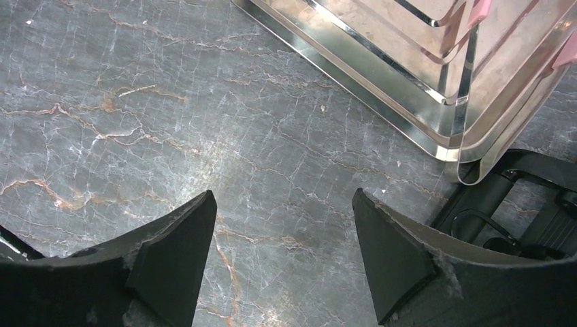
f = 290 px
Q: I need to know which of pixel <348, 201> and pixel <391, 225> is farther from the camera.
A: Pixel <348, 201>.
Q: Checking: how far is pixel <391, 225> from pixel <292, 26>?
A: 195mm.
Q: Which object, pixel <188, 296> or pixel <292, 26>, has more distance to the camera?
A: Pixel <292, 26>.
Q: Guess how far pixel <351, 189> is from the lens.
A: 229mm.
Q: I'd like the distance from the camera to pixel <307, 234>.
A: 230mm.
Q: how far away is pixel <359, 306> from the camera in this shot
A: 224mm.
